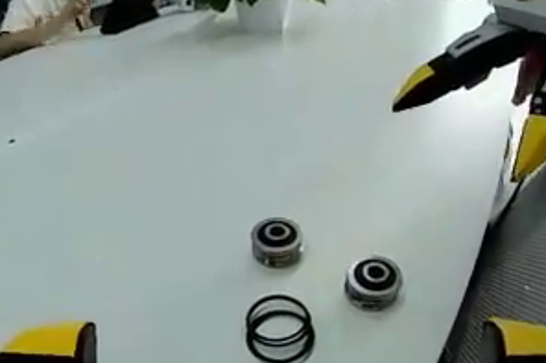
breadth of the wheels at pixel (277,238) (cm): 3.9
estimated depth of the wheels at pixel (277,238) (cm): 30.1
